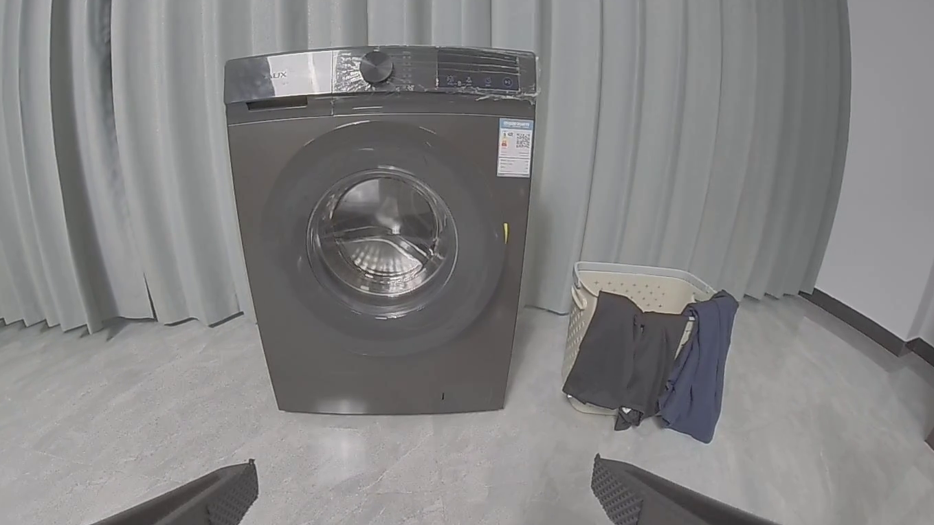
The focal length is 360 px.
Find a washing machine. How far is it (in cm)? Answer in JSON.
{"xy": [379, 165], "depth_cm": 61.9}
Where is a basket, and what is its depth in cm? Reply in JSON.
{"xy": [658, 289], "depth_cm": 93.0}
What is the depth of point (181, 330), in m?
1.267
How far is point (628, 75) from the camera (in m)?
1.026
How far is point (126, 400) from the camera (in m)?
0.871
